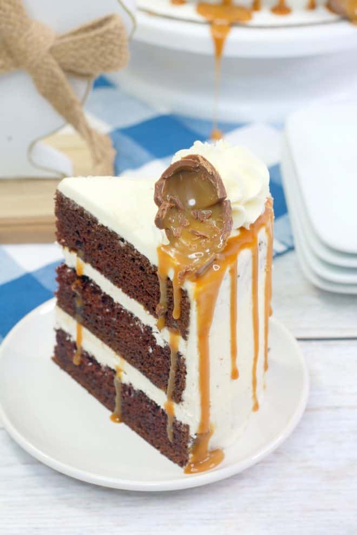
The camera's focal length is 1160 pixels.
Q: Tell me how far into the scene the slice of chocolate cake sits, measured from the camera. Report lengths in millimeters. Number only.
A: 503
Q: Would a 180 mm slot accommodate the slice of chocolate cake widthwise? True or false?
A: true
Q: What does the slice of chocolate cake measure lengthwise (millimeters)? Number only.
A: 139
